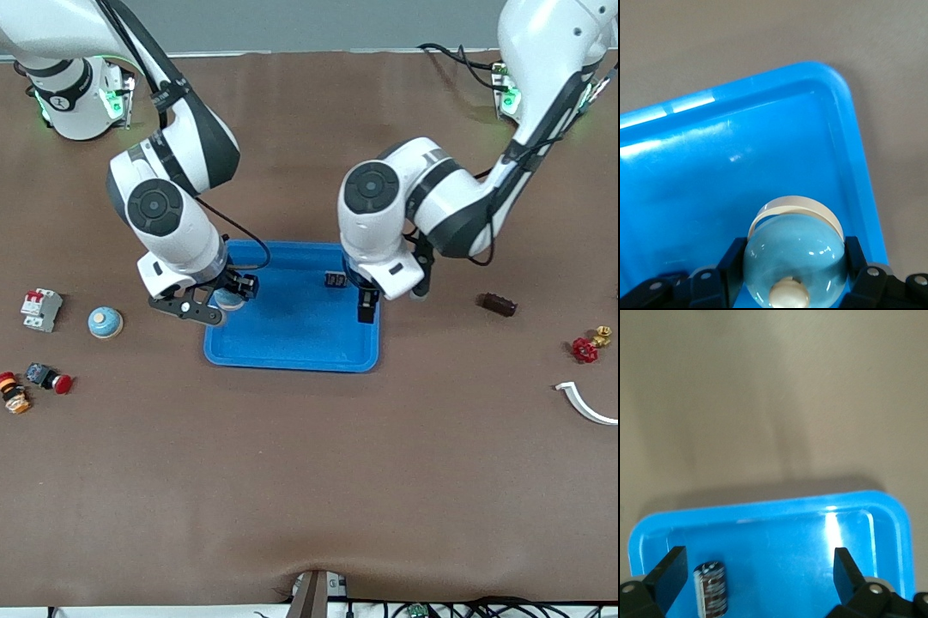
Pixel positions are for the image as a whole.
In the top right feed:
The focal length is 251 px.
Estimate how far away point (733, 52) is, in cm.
23.4
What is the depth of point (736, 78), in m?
0.239
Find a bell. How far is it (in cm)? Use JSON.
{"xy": [795, 253], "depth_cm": 12.0}
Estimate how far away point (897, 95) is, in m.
0.234
